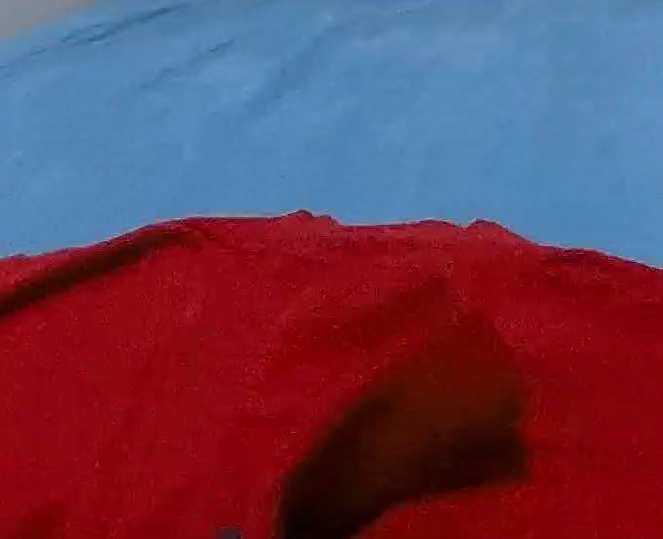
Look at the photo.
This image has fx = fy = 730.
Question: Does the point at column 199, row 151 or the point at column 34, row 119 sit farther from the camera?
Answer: point at column 34, row 119

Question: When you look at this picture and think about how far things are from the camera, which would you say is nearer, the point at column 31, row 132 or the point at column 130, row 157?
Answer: point at column 130, row 157

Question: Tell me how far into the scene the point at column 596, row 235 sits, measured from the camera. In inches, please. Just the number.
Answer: 9.5

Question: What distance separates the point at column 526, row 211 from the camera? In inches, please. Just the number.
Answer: 10.2

